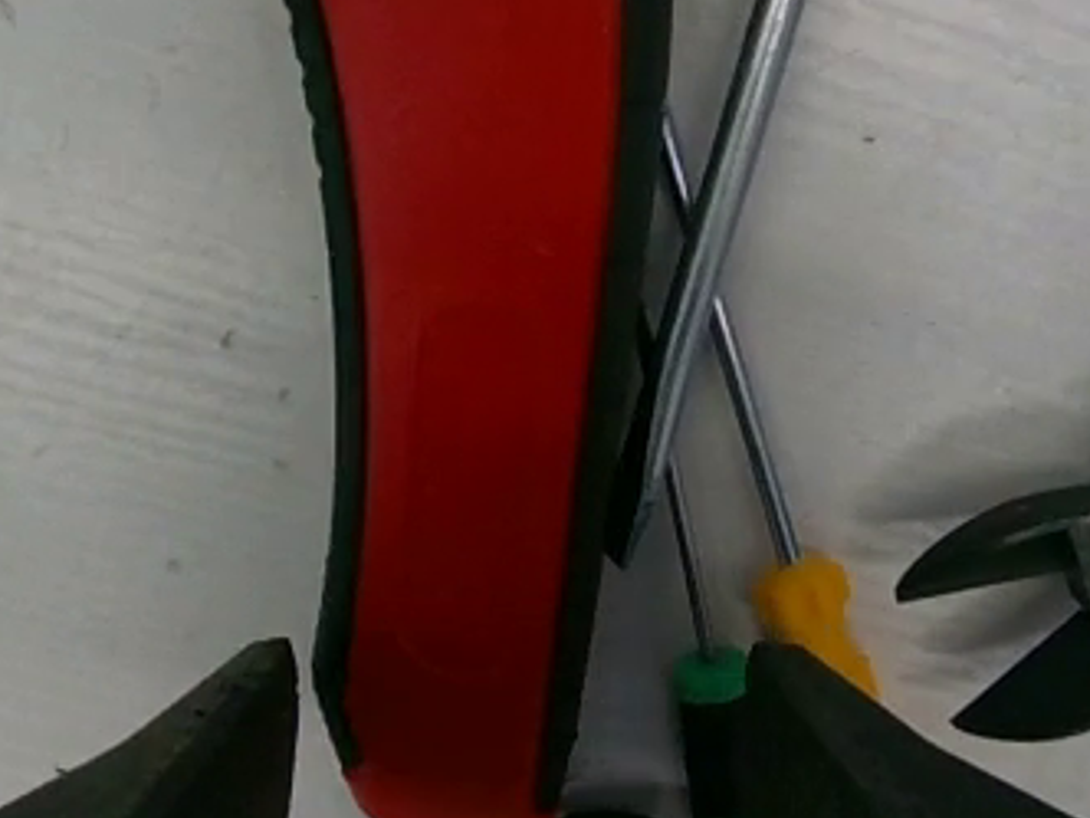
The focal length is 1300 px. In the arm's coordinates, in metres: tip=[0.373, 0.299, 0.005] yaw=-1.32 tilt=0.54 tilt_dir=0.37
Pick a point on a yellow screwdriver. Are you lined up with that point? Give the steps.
Yellow screwdriver: at (737, 149)
Spot straight below the gripper: (514, 678)
Offset right in the picture ≈ 0.024 m
Offset up in the picture ≈ 0.059 m
Picture right, in the arm's axes = (cos(yaw), sin(yaw)) = (cos(-1.32), sin(-1.32)) = (0.248, -0.969)
Picture up, in the arm's axes = (-sin(yaw), cos(yaw)) = (0.969, 0.248)
Move = offset right * picture right + offset up * picture up = 0.024 * (0.248, -0.969) + 0.059 * (0.969, 0.248) = (0.063, -0.009) m
Goal = tip + move = (0.373, 0.299) + (0.063, -0.009) = (0.436, 0.290) m
Length of the move = sqrt(0.063^2 + (-0.009)^2) = 0.064 m
Lined up (within 0.02 m)? 0.064 >= 0.02, so no
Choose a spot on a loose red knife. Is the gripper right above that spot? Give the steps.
Loose red knife: at (467, 172)
Spot straight below the gripper: (514, 678)
Offset right in the picture ≈ -0.004 m
Offset up in the picture ≈ 0.058 m
Picture right, in the arm's axes = (cos(yaw), sin(yaw)) = (cos(-1.32), sin(-1.32)) = (0.248, -0.969)
Picture up, in the arm's axes = (-sin(yaw), cos(yaw)) = (0.969, 0.248)
Move = offset right * picture right + offset up * picture up = -0.004 * (0.248, -0.969) + 0.058 * (0.969, 0.248) = (0.055, 0.018) m
Goal = tip + move = (0.373, 0.299) + (0.055, 0.018) = (0.428, 0.317) m
Length of the move = sqrt(0.055^2 + 0.018^2) = 0.058 m
Lined up (within 0.02 m)? 0.058 >= 0.02, so no
